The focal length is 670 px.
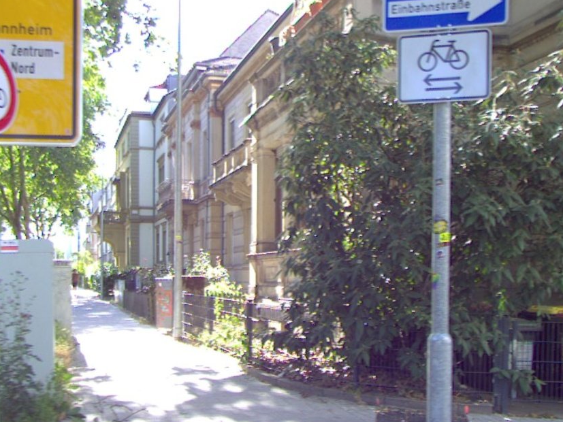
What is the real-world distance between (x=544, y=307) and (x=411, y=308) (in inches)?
92.2

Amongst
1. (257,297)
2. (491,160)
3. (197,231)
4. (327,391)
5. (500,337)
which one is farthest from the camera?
(197,231)

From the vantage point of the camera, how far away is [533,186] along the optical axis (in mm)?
7046

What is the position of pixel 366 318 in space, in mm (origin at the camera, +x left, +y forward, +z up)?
(-906, 7257, -1125)

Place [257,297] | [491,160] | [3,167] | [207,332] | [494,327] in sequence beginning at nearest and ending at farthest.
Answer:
1. [491,160]
2. [494,327]
3. [207,332]
4. [257,297]
5. [3,167]

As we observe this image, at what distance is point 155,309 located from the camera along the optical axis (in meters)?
16.1

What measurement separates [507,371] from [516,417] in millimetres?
477

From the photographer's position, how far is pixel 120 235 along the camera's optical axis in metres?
47.5

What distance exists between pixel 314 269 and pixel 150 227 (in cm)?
3762

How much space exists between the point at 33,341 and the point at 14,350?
730 millimetres

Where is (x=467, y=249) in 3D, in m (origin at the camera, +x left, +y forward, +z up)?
(-1.98, 7.38, -0.41)

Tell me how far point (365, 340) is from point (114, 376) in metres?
3.47

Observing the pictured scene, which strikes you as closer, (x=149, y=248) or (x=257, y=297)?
(x=257, y=297)

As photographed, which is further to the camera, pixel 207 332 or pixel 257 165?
pixel 257 165

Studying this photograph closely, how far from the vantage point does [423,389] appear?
4522mm

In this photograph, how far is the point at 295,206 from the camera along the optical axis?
841 cm

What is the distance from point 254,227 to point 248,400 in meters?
7.68

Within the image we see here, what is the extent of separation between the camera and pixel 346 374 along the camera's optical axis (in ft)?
25.3

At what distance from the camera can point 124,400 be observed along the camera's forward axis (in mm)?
7076

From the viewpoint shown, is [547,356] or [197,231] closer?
[547,356]

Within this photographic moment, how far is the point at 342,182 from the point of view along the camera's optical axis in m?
8.82

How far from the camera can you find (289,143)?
747 centimetres

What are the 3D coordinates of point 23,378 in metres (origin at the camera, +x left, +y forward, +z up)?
(2.31, 5.73, -1.44)
